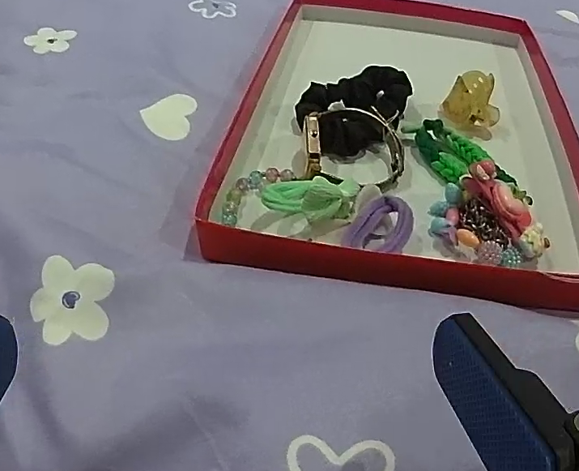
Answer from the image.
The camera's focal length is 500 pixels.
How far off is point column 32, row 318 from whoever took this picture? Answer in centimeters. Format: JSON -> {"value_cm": 20.0}
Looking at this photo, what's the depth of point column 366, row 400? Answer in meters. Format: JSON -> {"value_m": 0.171}
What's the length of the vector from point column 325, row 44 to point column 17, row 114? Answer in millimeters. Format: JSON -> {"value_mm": 248}
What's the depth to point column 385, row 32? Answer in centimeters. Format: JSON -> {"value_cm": 40.9}
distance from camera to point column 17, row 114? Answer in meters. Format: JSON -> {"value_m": 0.290}
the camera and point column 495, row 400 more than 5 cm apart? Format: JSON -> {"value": true}
